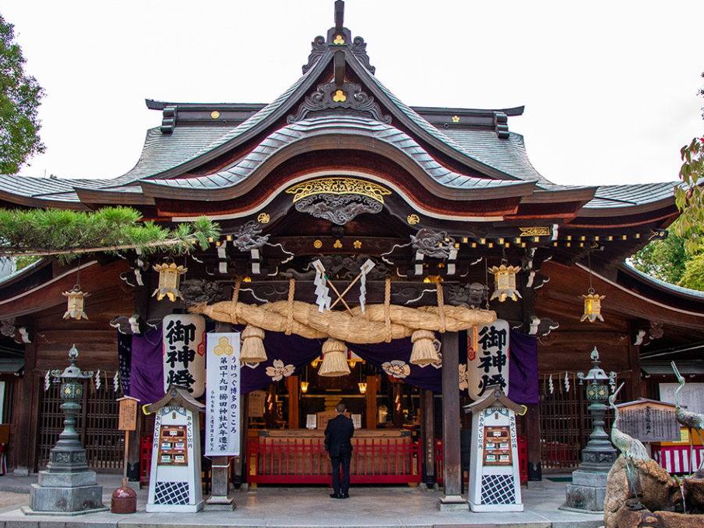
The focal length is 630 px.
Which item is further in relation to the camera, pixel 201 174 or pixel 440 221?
pixel 201 174

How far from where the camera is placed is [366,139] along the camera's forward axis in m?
8.58

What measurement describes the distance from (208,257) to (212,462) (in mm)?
2982

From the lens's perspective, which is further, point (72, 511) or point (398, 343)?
point (398, 343)

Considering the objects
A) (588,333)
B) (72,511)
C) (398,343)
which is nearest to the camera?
(72,511)

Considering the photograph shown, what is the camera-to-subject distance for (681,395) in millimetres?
12585

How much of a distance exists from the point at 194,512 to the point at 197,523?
62 centimetres

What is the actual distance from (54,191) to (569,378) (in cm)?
994

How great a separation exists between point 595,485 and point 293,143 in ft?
20.4

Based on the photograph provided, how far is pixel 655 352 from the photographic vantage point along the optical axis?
43.3 ft

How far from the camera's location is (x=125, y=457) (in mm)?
9074

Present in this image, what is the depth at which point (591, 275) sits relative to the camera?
1160 cm

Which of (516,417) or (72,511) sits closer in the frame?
(72,511)

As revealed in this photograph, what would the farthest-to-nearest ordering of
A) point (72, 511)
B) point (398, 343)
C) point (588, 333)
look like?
1. point (588, 333)
2. point (398, 343)
3. point (72, 511)

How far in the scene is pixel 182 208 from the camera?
8.84 m

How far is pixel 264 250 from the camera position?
30.9 feet

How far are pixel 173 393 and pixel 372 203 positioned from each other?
382 cm

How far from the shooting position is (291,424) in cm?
1427

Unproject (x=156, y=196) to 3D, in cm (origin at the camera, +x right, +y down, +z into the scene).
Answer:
(-268, -93, 862)

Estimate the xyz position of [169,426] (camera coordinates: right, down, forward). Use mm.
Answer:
(-2542, 2265, 8755)

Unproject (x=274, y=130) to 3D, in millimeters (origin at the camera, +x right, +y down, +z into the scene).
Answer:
(-1423, -2434, 11524)

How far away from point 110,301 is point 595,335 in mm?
9322

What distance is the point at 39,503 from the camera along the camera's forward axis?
8.45 m
